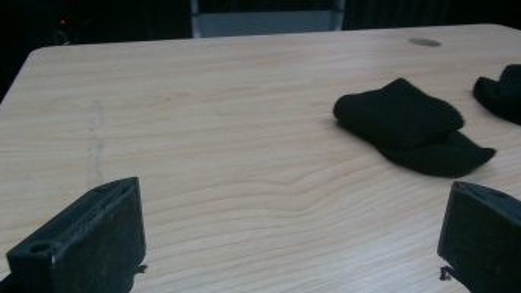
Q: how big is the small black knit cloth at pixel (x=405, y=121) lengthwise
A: At full length, the small black knit cloth at pixel (x=405, y=121) measures close to 108mm.
